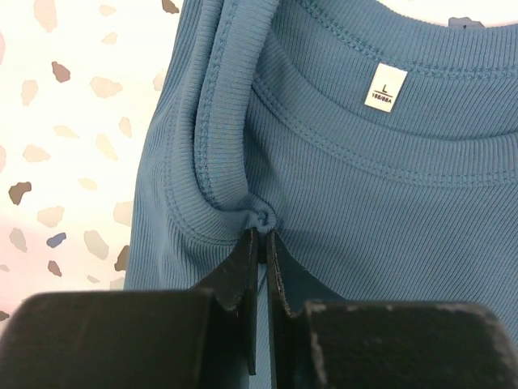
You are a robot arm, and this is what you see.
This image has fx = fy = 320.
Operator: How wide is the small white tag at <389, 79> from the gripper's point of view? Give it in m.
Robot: Around 0.012 m.
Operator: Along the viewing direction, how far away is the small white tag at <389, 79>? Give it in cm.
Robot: Around 12.8 cm.
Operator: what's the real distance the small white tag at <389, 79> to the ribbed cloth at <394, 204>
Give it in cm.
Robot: Around 5.3 cm.
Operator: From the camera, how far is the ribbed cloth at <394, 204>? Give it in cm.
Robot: Around 14.1 cm.
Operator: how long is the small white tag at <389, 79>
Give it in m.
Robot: Around 0.017 m.
